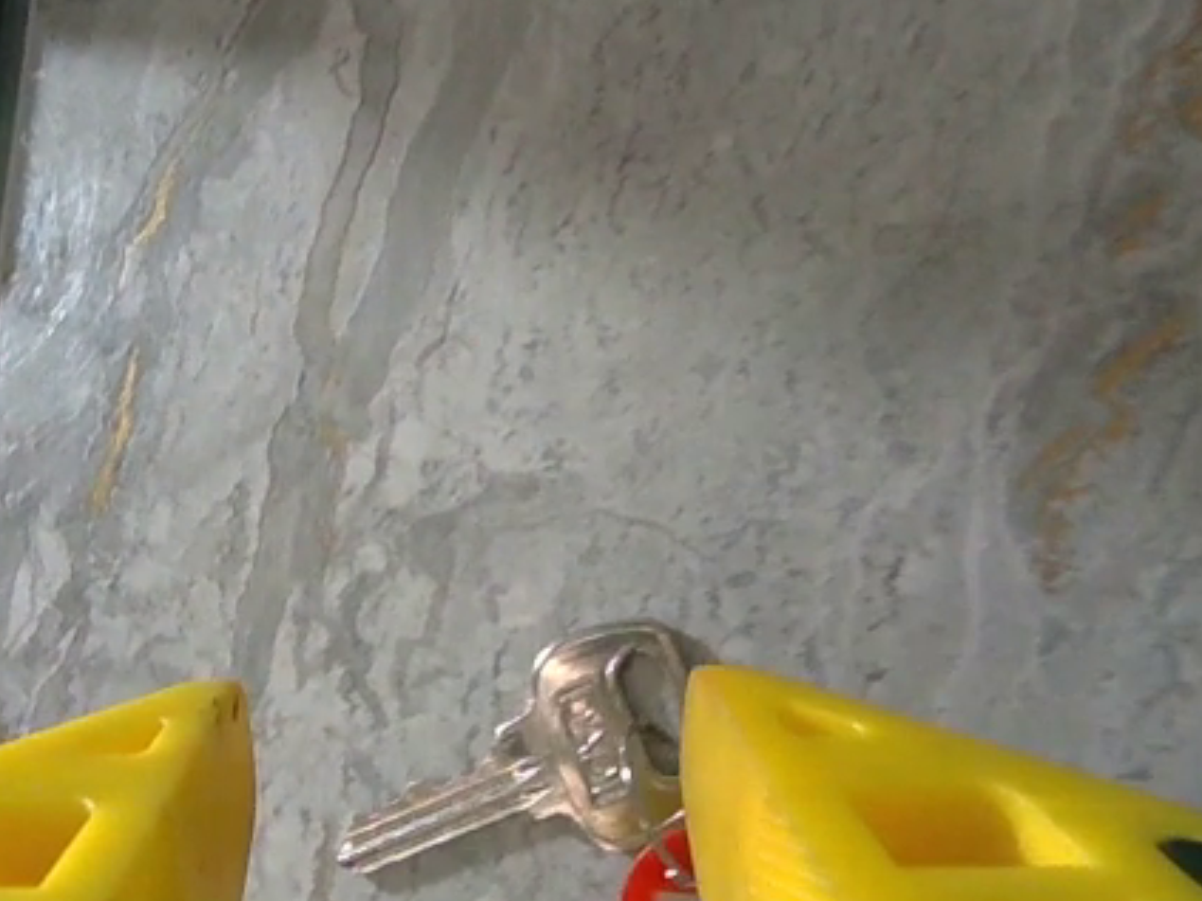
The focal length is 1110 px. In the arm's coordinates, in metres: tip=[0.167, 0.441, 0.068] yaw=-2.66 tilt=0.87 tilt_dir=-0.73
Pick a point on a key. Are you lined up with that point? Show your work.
Key: pixel (527, 768)
Going straight down, the gripper lands at: (625, 723)
Offset right in the image ≈ -0.014 m
Offset up in the image ≈ -0.005 m
Image right, in the arm's axes = (cos(yaw), sin(yaw)) = (cos(-2.66), sin(-2.66)) = (-0.886, -0.463)
Image up, in the arm's axes = (-sin(yaw), cos(yaw)) = (0.463, -0.886)
Move = offset right × image right + offset up × image up = -0.014 × (-0.886, -0.463) + (-0.005) × (0.463, -0.886) = (0.010, 0.011) m
Target = tip + move = (0.167, 0.441) + (0.010, 0.011) = (0.177, 0.452) m
Distance to move = √(0.010² + 0.011²) = 0.015 m
Lined up (within 0.02 m)? 0.015 < 0.02, so yes
